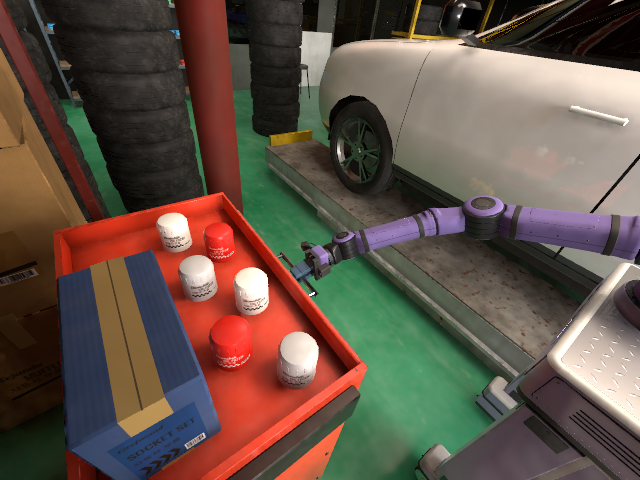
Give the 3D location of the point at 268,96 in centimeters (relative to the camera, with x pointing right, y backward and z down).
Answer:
(-63.2, -351.0, -176.1)

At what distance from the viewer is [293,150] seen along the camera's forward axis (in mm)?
2854

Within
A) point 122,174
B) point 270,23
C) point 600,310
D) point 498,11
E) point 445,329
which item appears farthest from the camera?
point 498,11

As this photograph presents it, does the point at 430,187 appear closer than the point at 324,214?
Yes

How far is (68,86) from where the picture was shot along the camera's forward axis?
4.112m

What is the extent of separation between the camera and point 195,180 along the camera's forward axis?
231.1 centimetres

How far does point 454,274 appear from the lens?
5.542ft

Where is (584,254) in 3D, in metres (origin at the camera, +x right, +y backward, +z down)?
(1.099, -1.188, 0.060)

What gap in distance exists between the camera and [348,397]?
52.5 centimetres

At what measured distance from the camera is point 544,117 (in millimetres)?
1163

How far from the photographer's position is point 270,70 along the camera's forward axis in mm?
3335

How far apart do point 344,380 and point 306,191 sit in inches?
82.35

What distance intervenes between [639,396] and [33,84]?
56.61 inches

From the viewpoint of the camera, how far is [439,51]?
146.2 cm

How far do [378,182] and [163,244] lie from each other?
1549 millimetres

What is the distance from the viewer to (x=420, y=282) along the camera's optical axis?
173.9 centimetres

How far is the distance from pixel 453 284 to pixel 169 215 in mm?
1477

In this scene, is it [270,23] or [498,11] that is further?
[498,11]

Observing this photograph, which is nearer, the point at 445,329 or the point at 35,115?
the point at 35,115

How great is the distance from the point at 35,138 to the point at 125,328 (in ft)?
3.073

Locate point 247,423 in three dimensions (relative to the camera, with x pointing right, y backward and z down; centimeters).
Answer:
(-12.6, -49.9, 32.0)

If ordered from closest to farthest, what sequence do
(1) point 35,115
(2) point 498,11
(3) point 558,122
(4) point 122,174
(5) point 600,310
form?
(5) point 600,310
(3) point 558,122
(1) point 35,115
(4) point 122,174
(2) point 498,11

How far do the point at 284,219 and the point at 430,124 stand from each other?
1.353 m
